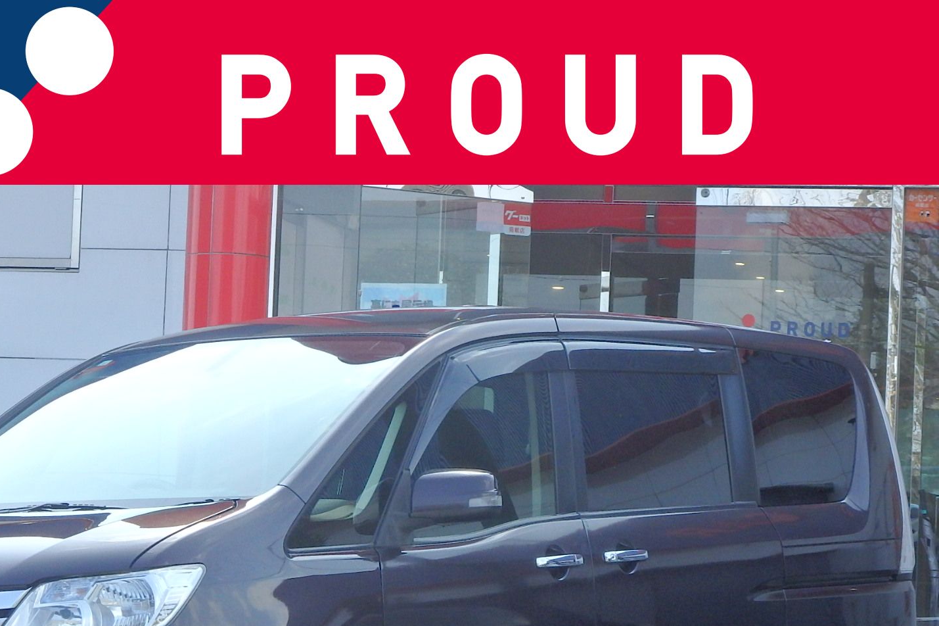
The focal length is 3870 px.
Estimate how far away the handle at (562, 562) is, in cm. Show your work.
Edge pixels: (535, 561), (583, 561)
Actual size ≈ 14.6 cm
Size in pixels = 583 - 535 = 48 px
Distance = focal length × actual size / size in pixels = 3870 × 14.6 / 48 = 1177.1 cm
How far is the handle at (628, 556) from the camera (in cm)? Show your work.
Edge pixels: (603, 558), (649, 556)
Actual size ≈ 14.2 cm
Size in pixels = √((649 - 603)² + (558 - 556)²) = 46 px
Distance = focal length × actual size / size in pixels = 3870 × 14.2 / 46 = 1194.7 cm
